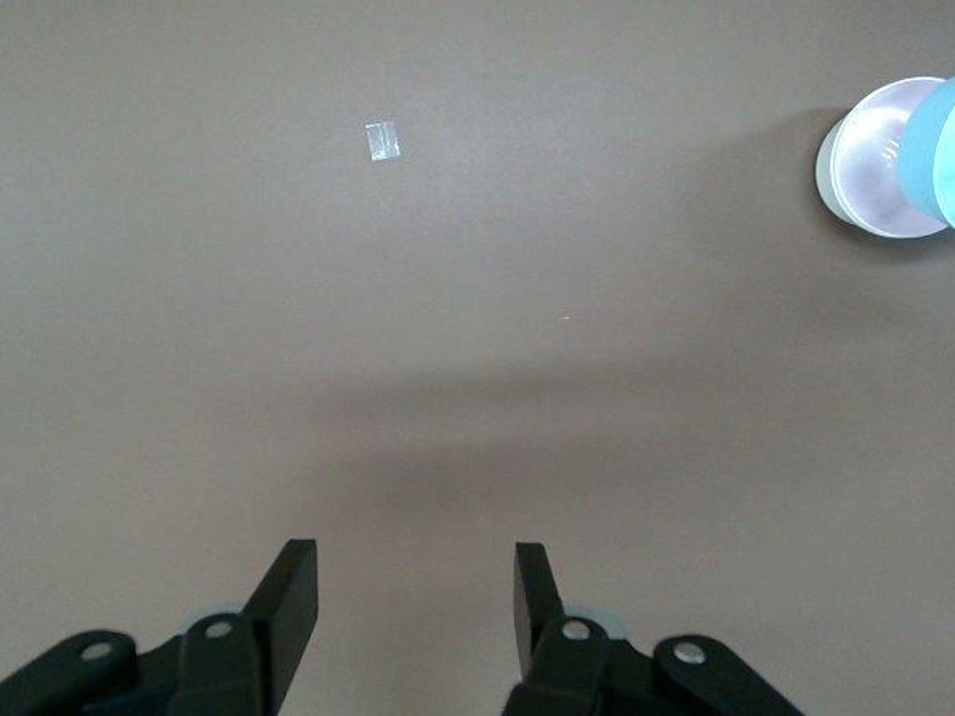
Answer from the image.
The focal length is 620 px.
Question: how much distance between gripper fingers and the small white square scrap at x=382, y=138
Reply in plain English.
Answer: Straight-line range from the fingertips to the small white square scrap at x=382, y=138: 42.9 cm.

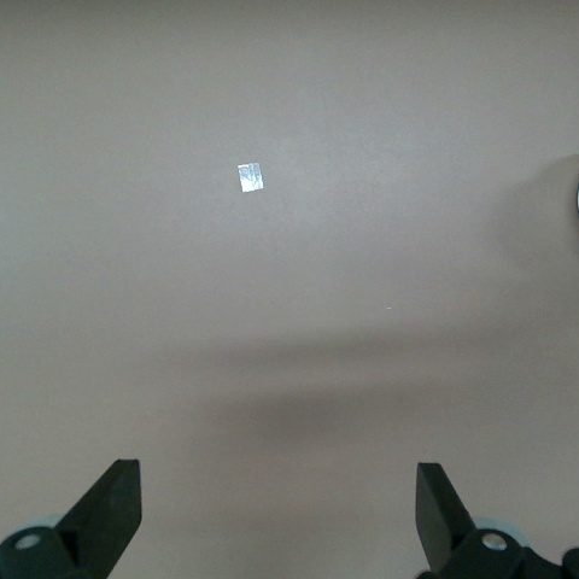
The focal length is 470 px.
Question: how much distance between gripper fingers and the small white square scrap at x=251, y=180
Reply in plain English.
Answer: Straight-line range from the fingertips to the small white square scrap at x=251, y=180: 41.6 cm.

